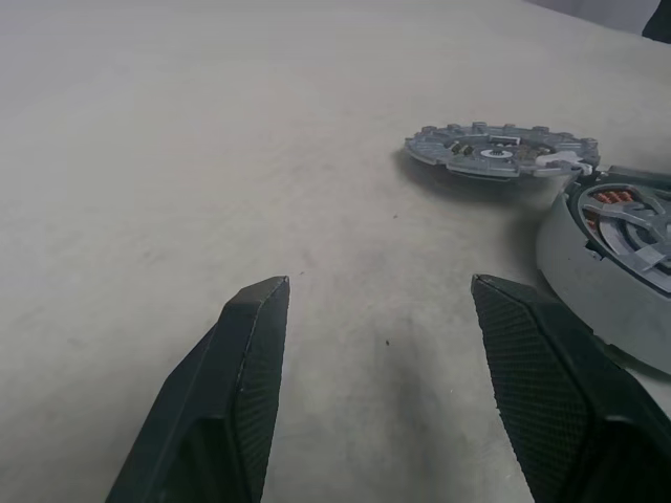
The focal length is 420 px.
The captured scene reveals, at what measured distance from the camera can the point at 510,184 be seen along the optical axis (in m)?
0.21

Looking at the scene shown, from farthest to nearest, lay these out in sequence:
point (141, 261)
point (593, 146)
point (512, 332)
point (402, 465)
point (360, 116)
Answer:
point (360, 116) → point (593, 146) → point (141, 261) → point (402, 465) → point (512, 332)

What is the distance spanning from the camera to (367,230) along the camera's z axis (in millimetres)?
173

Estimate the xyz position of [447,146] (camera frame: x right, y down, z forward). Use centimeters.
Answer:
(5.5, -5.4, 20.5)

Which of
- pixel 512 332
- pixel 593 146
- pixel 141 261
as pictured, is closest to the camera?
pixel 512 332

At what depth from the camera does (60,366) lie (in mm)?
114

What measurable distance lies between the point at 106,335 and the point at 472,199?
0.16m

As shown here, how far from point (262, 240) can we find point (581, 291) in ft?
0.38

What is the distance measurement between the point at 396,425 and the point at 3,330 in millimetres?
117

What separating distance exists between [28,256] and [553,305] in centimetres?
16.3

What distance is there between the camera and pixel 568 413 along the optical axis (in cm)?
6.2

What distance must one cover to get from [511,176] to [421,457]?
0.408 ft

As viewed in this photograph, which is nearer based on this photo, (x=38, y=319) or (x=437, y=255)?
(x=38, y=319)

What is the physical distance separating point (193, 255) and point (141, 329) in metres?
0.04

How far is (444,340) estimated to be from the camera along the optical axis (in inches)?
5.27

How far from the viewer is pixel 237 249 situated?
15.7 cm

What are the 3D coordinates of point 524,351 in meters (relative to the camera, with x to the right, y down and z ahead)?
(0.035, 0.018, 0.076)

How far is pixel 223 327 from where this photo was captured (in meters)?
0.07

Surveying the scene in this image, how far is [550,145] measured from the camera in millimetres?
195

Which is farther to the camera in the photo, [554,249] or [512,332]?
[554,249]

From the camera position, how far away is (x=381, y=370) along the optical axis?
0.12m

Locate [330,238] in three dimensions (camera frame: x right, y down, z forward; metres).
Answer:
(-0.002, -0.007, 0.166)

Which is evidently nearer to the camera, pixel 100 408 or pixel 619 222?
pixel 100 408
